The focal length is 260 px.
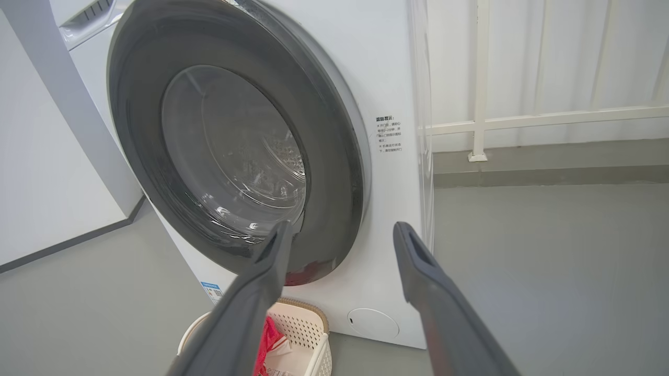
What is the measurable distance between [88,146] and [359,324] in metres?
1.574

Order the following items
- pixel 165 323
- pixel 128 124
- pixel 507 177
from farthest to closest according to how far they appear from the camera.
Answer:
pixel 507 177
pixel 165 323
pixel 128 124

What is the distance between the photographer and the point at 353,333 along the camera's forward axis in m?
0.533

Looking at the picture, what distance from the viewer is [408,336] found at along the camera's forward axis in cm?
47.6

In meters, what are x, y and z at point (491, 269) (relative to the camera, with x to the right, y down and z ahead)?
(0.409, 0.215, 0.646)

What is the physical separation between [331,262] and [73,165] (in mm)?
1545

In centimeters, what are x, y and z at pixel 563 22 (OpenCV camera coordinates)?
(72.9, -51.7, 75.7)

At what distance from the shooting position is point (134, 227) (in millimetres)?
1370

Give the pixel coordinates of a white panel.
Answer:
(41, 156)

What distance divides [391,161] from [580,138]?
114.0cm

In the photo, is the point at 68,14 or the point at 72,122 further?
the point at 72,122

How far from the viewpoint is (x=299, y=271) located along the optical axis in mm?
424

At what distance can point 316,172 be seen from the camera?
323 millimetres

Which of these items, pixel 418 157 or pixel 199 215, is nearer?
pixel 418 157

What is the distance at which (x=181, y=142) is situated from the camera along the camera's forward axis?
457 mm

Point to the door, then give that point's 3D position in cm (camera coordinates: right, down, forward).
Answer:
(334, 172), at (0.3, -1.7, 30.3)

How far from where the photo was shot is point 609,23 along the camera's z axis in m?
0.666

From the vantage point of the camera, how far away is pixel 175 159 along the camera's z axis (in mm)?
466

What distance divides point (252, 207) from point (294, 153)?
0.165 m
